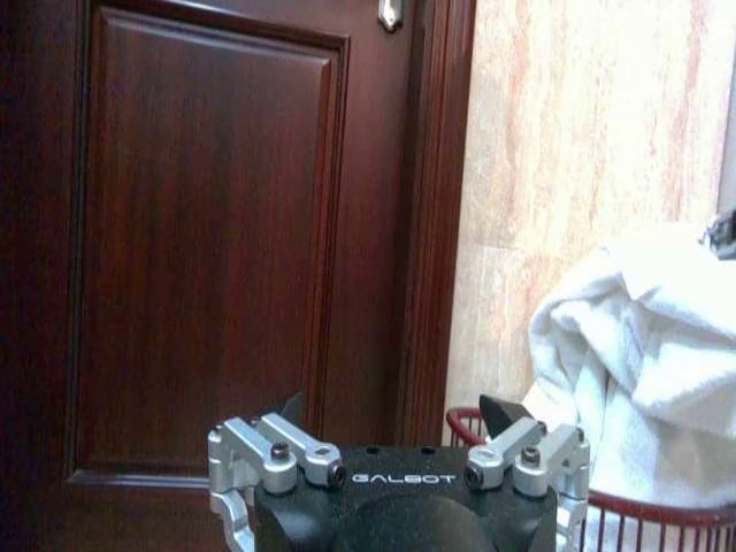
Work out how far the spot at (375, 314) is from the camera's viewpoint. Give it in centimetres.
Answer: 70.3 centimetres.
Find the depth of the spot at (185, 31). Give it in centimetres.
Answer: 63.3 centimetres.
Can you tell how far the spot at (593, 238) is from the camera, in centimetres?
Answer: 65.3 centimetres.
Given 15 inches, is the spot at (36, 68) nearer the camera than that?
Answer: No.
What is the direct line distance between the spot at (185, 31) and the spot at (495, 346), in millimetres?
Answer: 666 millimetres.
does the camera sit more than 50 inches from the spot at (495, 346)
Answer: No.
